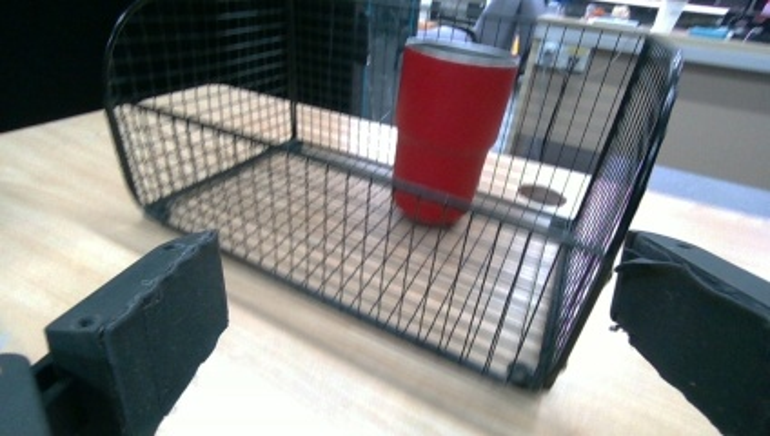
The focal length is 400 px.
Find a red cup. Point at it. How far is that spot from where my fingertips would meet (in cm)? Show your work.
Where the fingertips would meet: at (415, 240), depth ≈ 11.2 cm
Red cup: at (458, 75), depth ≈ 26.1 cm
Forward = object depth − fingertip depth = 26.1 − 11.2 = 14.9 cm
Right of the fingertips ≈ 4.0 cm
Down from the fingertips ≈ -10.1 cm
Distance = √(forward² + right² + down²) = √(14.9² + 4.0² + (-10.1)²) = 18.4 cm
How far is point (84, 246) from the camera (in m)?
0.288
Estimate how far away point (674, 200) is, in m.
0.432
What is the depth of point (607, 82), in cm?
134.0
